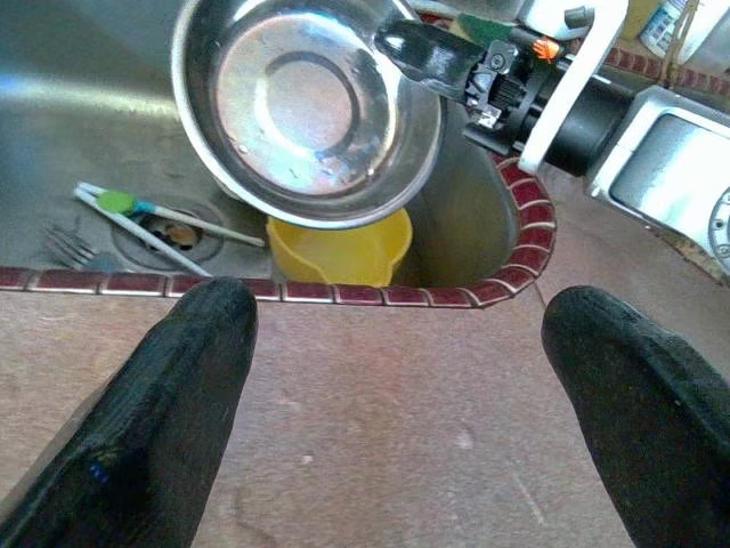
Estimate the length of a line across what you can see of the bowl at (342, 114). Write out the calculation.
Physical size ~ 14.0 cm
Endpoints: (180, 114), (441, 114)
Size in the image = 441 - 180 = 261 px
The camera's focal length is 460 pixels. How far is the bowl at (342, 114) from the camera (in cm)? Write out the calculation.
Distance from the camera = focal length * physical size / size in the image = 460 * 14.0 / 261 = 24.7 cm
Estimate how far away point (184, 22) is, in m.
0.206
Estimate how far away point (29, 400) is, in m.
0.125
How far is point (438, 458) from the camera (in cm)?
15.0
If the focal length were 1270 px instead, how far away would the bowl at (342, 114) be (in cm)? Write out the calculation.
Distance from the camera = focal length * physical size / size in the image = 1270 * 14.0 / 261 = 68.1 cm
